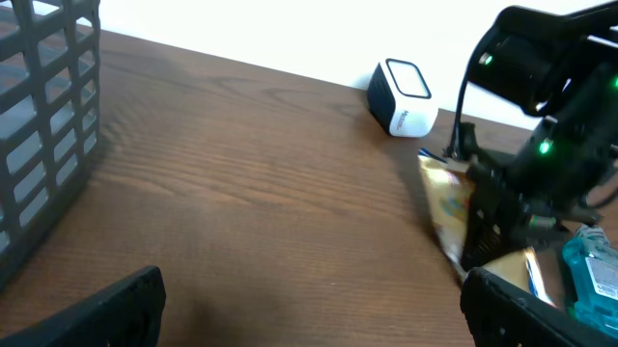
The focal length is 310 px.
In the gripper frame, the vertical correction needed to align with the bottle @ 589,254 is 6.4 inches down.
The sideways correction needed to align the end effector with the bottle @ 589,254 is 12.3 inches right.
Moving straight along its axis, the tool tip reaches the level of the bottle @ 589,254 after 7.9 inches.
